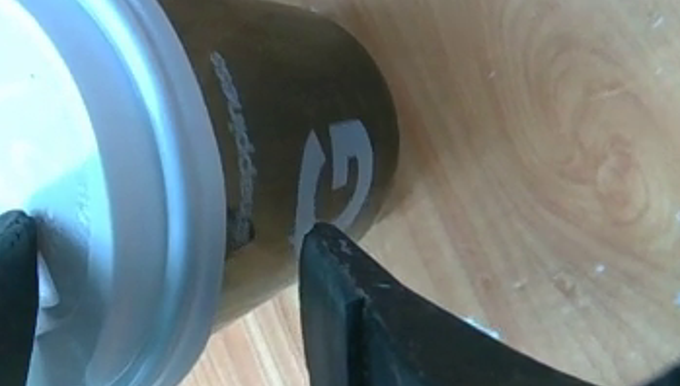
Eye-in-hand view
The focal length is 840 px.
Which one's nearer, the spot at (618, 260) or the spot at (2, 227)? the spot at (2, 227)
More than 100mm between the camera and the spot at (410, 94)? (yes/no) yes
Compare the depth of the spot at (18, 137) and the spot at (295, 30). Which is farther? the spot at (295, 30)
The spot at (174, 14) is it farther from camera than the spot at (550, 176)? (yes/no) no
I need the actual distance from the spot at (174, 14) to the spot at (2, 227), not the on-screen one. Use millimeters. approx. 46mm
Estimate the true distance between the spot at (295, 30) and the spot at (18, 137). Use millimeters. approx. 71mm
